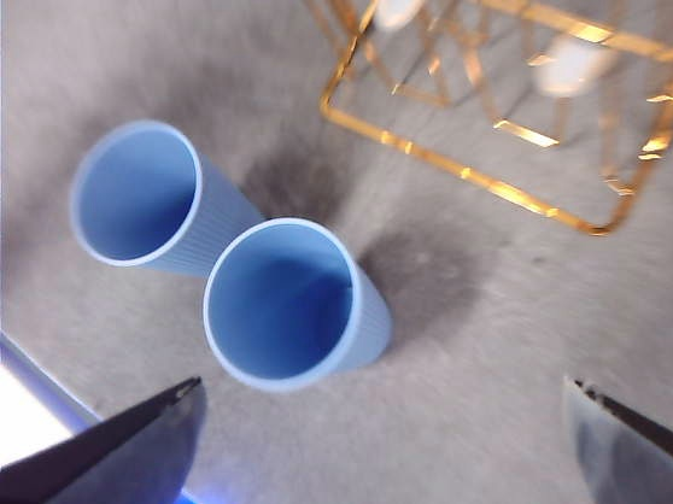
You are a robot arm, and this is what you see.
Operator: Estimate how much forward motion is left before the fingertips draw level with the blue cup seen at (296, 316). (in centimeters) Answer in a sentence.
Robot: Measured along the approach axis, the fingertips are short of the blue cup seen at (296, 316) by 21.4 centimeters.
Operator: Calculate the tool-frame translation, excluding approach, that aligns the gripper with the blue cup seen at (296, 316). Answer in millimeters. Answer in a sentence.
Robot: In the gripper's frame, pointing the fingers straight at the blue cup seen at (296, 316) calls for a shift of 64 millimeters left and 71 millimeters down.
